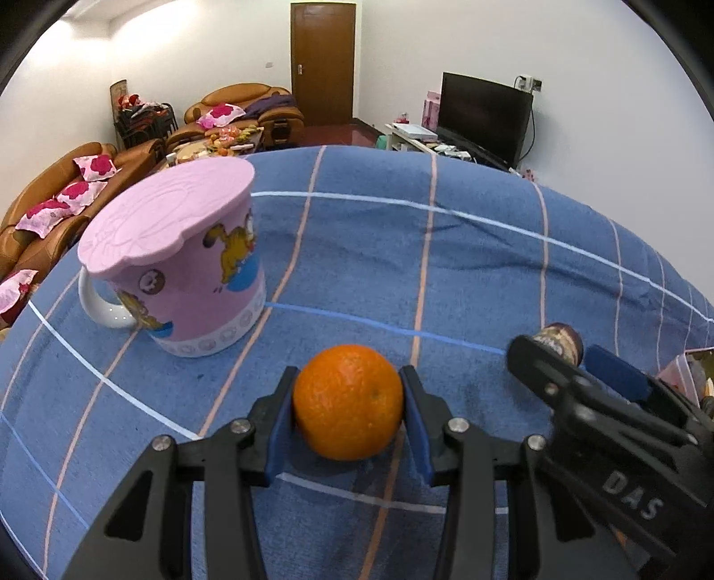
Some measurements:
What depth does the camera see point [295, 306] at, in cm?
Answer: 16.4 cm, roughly.
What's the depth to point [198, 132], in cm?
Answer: It's roughly 212.3 cm from the lens.
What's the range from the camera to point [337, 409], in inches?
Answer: Depth: 3.4 in.
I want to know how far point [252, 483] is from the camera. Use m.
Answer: 0.062 m or so.
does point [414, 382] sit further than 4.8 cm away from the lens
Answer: yes
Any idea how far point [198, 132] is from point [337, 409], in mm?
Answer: About 3166 mm, straight-line.
